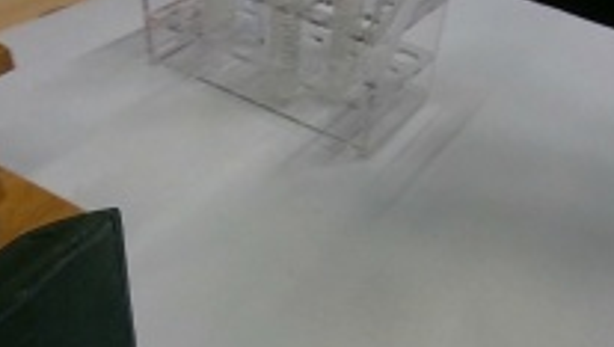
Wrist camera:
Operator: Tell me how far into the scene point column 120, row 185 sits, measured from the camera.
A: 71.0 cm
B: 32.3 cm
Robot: B: 32.3 cm
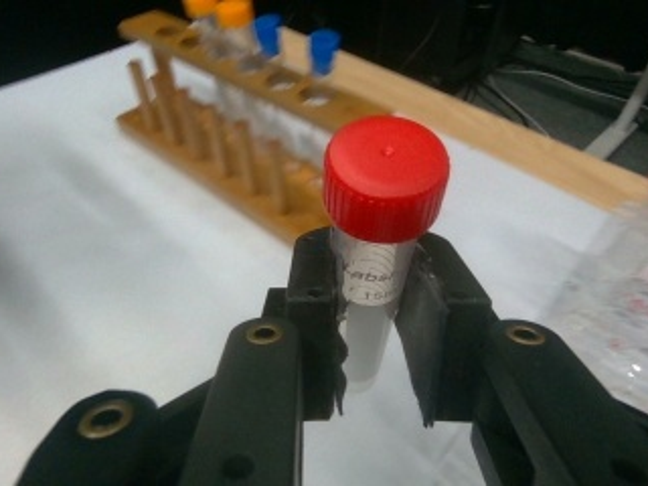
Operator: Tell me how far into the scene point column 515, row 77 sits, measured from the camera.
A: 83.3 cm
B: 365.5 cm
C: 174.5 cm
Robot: C: 174.5 cm
